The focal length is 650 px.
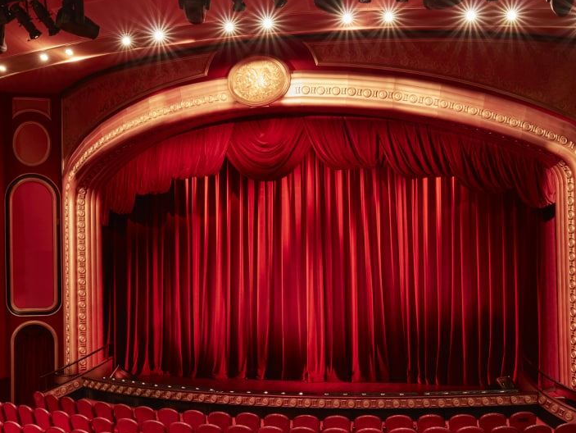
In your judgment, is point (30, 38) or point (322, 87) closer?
point (30, 38)

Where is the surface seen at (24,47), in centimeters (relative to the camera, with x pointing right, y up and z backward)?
(-330, 212, -816)

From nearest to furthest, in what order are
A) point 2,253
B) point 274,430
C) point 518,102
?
point 274,430
point 518,102
point 2,253

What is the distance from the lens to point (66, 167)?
10368mm

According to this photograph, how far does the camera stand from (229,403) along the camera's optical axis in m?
8.58

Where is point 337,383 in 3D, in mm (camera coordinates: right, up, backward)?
(774, -2626, -10184)

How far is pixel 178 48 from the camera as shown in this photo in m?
9.07

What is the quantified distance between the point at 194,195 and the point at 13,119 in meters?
3.13

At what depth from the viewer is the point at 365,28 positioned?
8.01 metres

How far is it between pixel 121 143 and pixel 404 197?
4.42 m

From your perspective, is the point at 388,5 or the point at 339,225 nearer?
the point at 388,5

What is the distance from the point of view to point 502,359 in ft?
31.2

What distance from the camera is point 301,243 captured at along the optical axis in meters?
10.7

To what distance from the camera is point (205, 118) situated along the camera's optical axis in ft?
30.0

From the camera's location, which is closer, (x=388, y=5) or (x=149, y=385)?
(x=388, y=5)

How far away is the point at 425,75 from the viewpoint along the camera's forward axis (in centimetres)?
836

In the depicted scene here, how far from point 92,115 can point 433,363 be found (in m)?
6.50

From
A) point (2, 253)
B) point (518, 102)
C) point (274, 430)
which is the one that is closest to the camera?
point (274, 430)

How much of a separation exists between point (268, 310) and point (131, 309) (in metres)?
2.44

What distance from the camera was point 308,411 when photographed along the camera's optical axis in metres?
8.33

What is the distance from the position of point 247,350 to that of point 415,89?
5.06 metres

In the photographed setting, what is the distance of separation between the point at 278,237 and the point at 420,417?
4.31 metres

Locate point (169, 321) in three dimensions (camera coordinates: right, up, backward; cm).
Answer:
(-203, -180, -1107)
